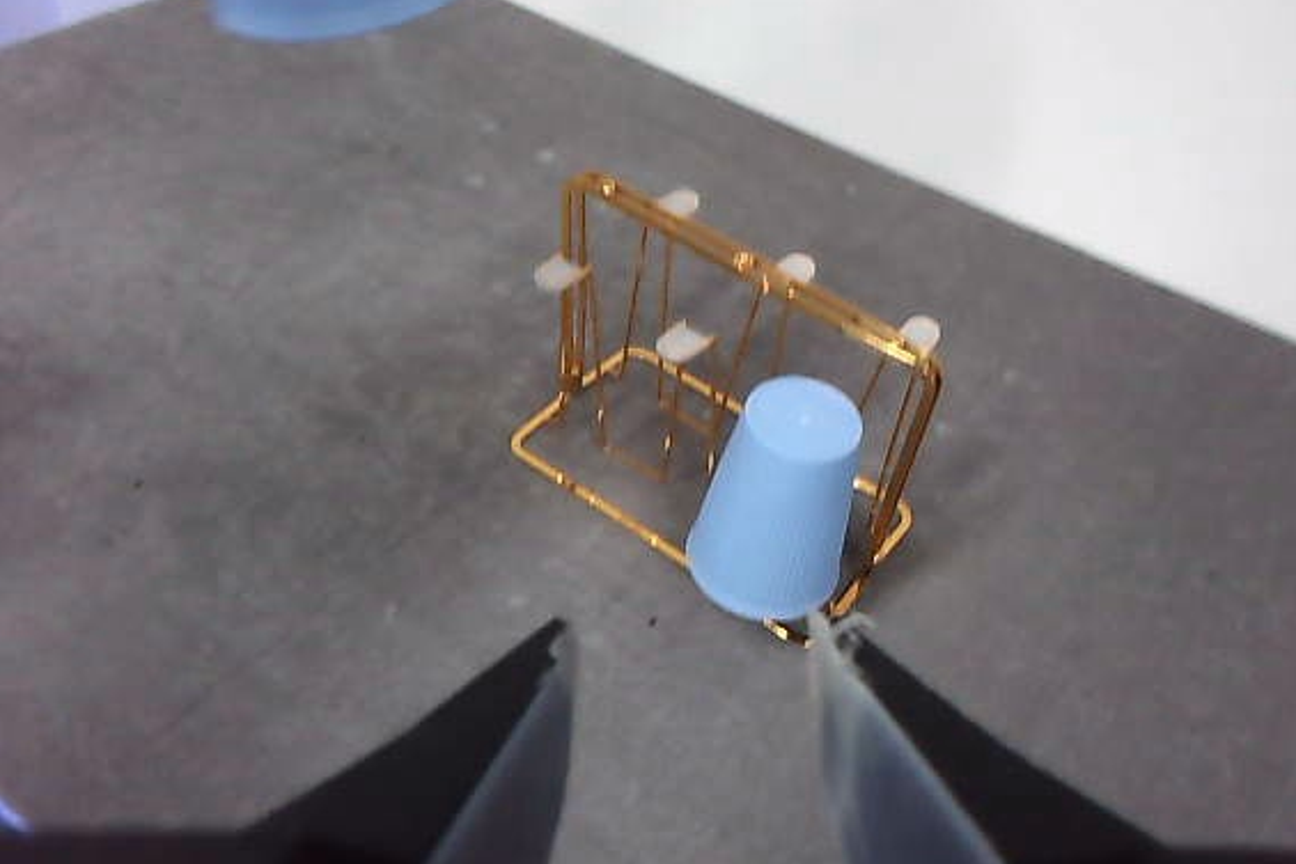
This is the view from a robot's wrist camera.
[request] depth from camera for the blue cup at [764, 544]
[A] 0.489 meters [B] 1.366 meters [C] 2.283 meters [D] 0.818 meters
[reply] A
[request] Longest side of the blue cup at [764, 544] — how long?
[A] 0.537 meters [B] 0.259 meters [C] 0.060 meters [D] 0.125 meters
[reply] D
[request] Quick one: is the blue cup at [764, 544] under 0.03 meters wide?
[A] Yes [B] No
[reply] B
